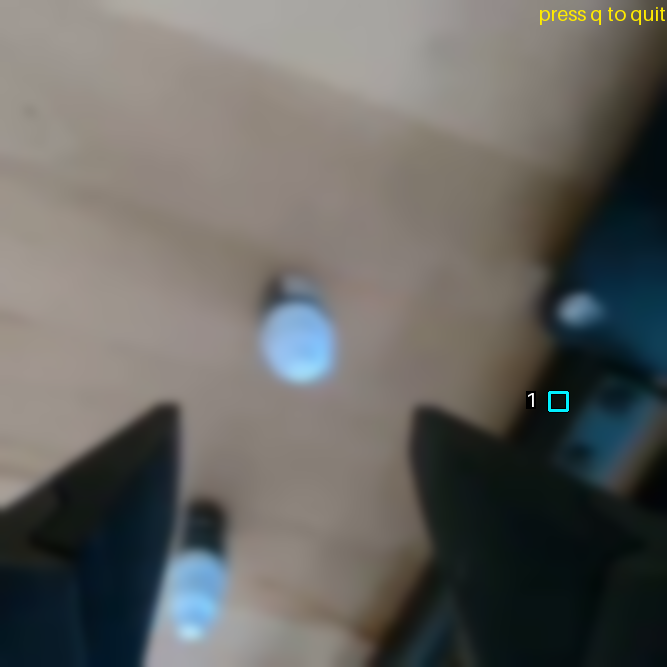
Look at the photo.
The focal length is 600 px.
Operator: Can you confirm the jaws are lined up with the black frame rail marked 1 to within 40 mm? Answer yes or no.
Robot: no
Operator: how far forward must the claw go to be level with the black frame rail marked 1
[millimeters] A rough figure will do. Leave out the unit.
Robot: 72
